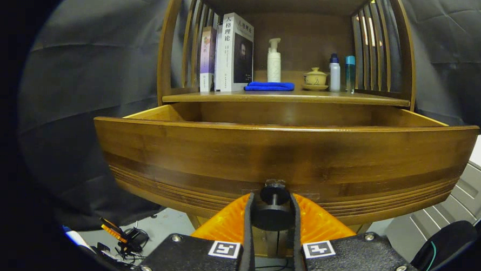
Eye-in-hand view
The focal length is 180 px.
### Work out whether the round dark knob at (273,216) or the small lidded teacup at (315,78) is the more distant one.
That's the small lidded teacup.

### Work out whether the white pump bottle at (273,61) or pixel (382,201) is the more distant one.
That's the white pump bottle at (273,61).

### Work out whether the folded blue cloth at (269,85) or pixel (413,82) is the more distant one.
That's the folded blue cloth at (269,85).

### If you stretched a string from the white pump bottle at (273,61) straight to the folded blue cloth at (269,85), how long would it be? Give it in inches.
I get 4.1 inches.

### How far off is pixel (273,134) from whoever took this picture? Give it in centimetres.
Pixel (273,134) sits about 14.3 centimetres away.

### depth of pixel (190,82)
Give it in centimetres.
It's about 48.4 centimetres away.

